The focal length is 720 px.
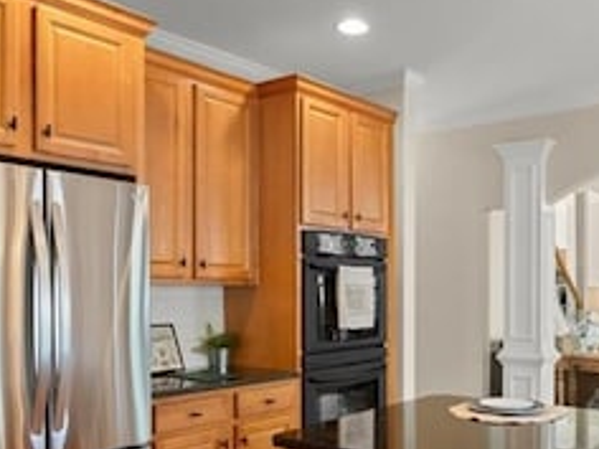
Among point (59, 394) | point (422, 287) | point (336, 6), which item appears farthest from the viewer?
point (422, 287)

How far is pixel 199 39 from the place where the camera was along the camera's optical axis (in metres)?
4.09

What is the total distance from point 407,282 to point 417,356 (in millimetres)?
575

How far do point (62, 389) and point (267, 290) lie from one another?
1.56 metres

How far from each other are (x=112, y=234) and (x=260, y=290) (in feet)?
4.42

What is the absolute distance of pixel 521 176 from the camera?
467 cm

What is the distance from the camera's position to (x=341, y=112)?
4350mm

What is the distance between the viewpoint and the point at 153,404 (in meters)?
3.18

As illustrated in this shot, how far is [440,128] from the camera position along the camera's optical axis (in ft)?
16.8

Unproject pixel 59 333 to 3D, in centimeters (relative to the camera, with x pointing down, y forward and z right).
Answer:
(41, 272, -85)

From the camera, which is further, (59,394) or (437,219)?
(437,219)

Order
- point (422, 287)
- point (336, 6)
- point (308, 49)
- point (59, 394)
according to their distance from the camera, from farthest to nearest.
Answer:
point (422, 287) > point (308, 49) > point (336, 6) > point (59, 394)

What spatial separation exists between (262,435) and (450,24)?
2.30 meters

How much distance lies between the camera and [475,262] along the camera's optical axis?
4764mm

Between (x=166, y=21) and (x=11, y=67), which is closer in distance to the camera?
(x=11, y=67)

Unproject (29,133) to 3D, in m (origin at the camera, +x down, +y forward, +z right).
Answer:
(-0.32, 2.83, -0.97)

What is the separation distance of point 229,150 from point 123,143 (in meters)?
0.99

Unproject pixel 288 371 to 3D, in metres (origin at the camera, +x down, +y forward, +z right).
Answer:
(0.81, 3.93, -0.05)

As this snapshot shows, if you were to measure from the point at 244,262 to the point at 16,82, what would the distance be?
1.65 m

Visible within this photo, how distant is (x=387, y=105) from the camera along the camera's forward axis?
4783 mm

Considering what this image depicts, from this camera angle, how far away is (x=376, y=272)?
446 cm

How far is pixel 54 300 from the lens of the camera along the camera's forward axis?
2.72m
